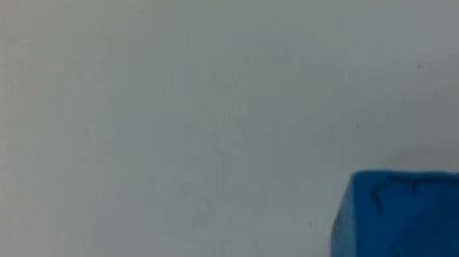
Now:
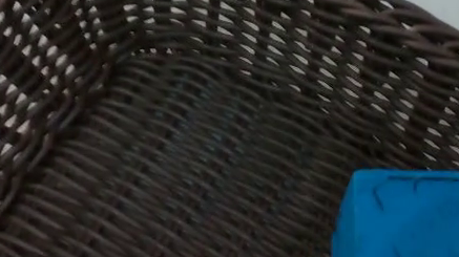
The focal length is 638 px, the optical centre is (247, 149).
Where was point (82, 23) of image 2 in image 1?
out of view
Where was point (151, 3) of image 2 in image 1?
out of view
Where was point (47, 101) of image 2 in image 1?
out of view
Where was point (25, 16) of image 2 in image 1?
out of view
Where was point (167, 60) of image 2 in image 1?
out of view
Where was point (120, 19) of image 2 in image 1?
out of view
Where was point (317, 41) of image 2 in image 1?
out of view
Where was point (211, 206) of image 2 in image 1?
out of view
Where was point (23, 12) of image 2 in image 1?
out of view
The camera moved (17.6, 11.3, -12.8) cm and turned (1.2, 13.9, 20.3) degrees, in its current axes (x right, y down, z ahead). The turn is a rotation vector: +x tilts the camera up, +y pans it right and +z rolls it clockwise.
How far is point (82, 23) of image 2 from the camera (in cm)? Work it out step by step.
Match in image 1: out of view, so can't triangulate
Depth by eye ≈ 24.9 cm
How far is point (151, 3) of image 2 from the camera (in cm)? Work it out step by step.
Match in image 1: out of view, so can't triangulate
Depth by eye ≈ 26.1 cm
